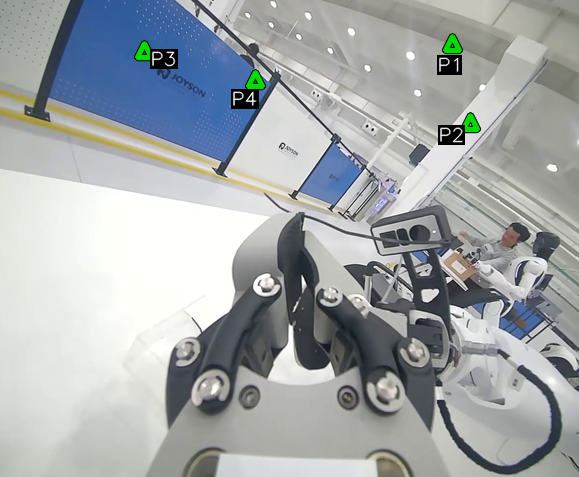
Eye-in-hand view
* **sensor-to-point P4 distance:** 2.16m
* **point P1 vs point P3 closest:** Point P3
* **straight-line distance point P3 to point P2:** 4.00m
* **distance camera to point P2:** 3.16m
